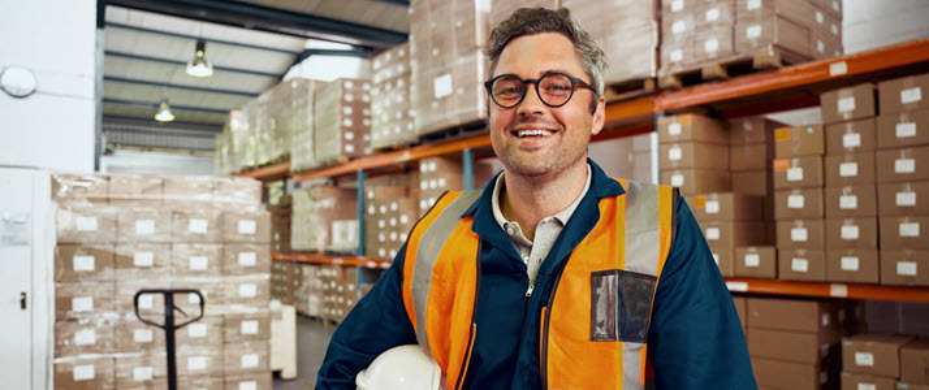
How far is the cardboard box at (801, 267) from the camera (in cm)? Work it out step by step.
Edge pixels: (777, 264), (825, 265)
Physical size: about 28.9 cm
Apparent size = sqrt((825 - 777)^2 + (265 - 264)^2) = 48 px
Focal length: about 600 px
Depth = focal length * physical size / apparent size = 600 * 28.9 / 48 = 361.2 cm
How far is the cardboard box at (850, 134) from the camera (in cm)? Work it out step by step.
Edge pixels: (824, 140), (875, 134)
Physical size: about 29.1 cm
Apparent size = sqrt((875 - 824)^2 + (140 - 134)^2) = 51 px
Depth = focal length * physical size / apparent size = 600 * 29.1 / 51 = 342.4 cm
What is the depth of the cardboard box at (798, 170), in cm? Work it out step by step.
Edge pixels: (773, 173), (823, 171)
Physical size: about 30.2 cm
Apparent size = sqrt((823 - 773)^2 + (173 - 171)^2) = 50 px
Depth = focal length * physical size / apparent size = 600 * 30.2 / 50 = 362.4 cm
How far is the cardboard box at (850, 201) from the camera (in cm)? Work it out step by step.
Edge pixels: (824, 203), (876, 201)
Physical size: about 29.5 cm
Apparent size = sqrt((876 - 824)^2 + (203 - 201)^2) = 52 px
Depth = focal length * physical size / apparent size = 600 * 29.5 / 52 = 340.4 cm
